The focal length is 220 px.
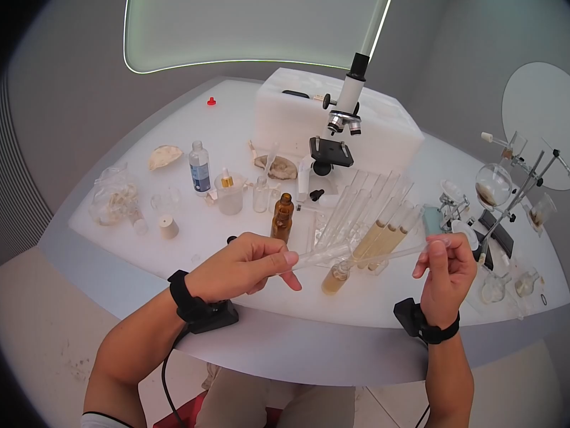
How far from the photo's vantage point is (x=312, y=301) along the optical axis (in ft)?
1.06

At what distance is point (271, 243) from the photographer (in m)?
0.26

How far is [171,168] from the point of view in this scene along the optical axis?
44.5 cm

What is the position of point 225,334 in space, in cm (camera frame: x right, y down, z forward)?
(-8.9, 16.9, 26.9)

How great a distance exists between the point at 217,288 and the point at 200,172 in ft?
0.81

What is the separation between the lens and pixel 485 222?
20.31 inches

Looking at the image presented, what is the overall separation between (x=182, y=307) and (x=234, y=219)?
0.22 metres

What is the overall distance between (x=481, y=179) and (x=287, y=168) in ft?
1.54

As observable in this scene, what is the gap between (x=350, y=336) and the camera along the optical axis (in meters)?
0.29

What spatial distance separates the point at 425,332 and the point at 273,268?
0.734ft

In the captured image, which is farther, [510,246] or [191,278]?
[510,246]

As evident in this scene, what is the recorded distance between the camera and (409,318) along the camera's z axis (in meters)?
0.25

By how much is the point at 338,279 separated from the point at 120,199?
43.0cm

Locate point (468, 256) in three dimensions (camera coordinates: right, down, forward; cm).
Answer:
(20.7, 5.0, 18.0)

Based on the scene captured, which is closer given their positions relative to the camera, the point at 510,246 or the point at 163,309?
the point at 163,309

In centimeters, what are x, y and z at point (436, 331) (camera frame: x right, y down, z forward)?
(19.2, 15.6, 20.3)

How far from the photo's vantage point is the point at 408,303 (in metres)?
0.26

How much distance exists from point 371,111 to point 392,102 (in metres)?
0.17

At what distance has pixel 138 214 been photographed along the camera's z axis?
1.127ft

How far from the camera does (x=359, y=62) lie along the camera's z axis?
296 millimetres
